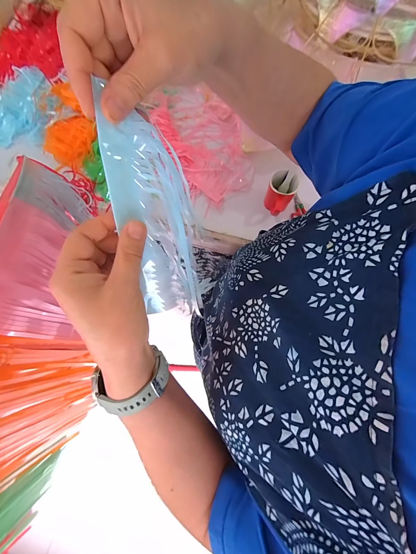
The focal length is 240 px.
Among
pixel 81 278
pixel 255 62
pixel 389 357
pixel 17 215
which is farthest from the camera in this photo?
pixel 17 215

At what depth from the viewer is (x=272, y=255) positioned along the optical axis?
245 mm

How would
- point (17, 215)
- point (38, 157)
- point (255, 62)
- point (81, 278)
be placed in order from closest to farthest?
1. point (81, 278)
2. point (255, 62)
3. point (17, 215)
4. point (38, 157)

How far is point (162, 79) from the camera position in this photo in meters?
0.16

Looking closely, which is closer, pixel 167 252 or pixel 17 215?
pixel 167 252

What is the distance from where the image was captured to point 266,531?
0.638ft

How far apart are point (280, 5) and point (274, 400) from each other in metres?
0.90

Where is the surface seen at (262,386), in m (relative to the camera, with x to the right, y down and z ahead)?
(0.047, 0.094, 0.210)

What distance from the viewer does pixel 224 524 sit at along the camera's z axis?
22.4 cm

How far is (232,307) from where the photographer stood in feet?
0.88

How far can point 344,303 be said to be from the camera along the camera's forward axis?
180mm

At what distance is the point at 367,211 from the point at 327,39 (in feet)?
2.17

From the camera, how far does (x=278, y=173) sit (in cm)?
60.2

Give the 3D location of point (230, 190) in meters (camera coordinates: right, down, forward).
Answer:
(0.067, -0.253, 0.696)

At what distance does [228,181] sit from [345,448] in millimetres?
674

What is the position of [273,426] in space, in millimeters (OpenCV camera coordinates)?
(52, 117, 192)

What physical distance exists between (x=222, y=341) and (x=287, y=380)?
9.2 centimetres

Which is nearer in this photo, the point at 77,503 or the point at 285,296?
the point at 285,296

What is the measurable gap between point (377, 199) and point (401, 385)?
13.0 cm

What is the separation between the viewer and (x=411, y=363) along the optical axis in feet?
0.44

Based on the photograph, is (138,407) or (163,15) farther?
(138,407)

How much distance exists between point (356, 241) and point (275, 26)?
813mm

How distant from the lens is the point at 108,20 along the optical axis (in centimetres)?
14.6
